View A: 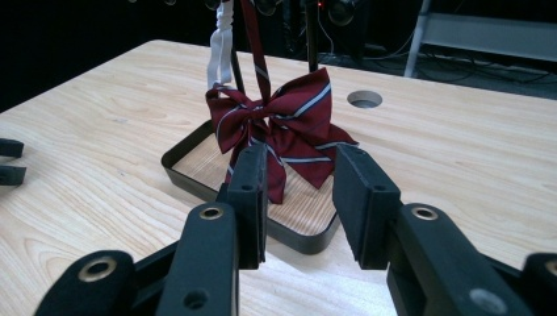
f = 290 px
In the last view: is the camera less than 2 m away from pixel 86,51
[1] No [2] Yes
[2]

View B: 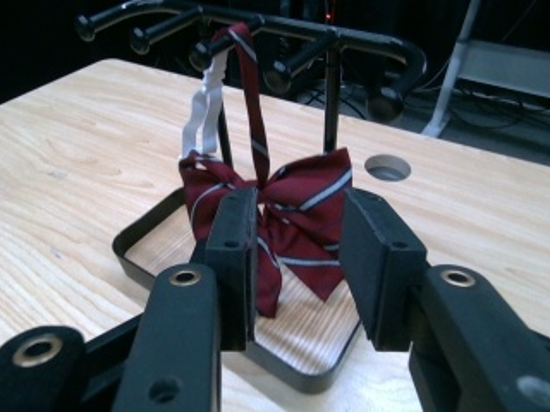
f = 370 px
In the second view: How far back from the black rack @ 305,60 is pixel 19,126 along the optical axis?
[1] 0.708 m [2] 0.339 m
[2]

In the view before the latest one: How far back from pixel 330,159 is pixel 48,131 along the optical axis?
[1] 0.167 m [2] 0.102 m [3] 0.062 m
[1]

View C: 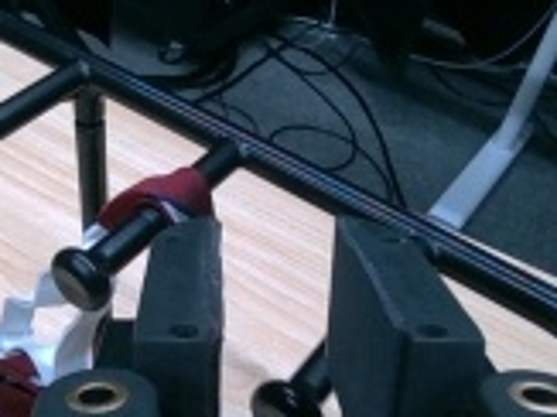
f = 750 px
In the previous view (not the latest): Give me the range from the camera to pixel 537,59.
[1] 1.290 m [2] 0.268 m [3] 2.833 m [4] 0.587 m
[1]

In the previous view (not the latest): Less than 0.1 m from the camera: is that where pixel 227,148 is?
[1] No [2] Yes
[1]

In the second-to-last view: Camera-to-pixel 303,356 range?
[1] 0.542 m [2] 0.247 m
[2]

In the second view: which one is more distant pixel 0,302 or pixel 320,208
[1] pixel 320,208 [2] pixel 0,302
[2]

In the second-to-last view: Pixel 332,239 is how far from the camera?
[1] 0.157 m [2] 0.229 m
[2]

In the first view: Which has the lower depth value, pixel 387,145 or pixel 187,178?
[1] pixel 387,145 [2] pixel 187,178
[2]

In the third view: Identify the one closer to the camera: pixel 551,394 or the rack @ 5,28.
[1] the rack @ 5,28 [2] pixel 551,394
[2]

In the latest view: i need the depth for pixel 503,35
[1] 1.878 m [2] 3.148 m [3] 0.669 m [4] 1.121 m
[1]

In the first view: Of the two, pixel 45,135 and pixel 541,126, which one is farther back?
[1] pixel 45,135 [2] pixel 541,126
[1]

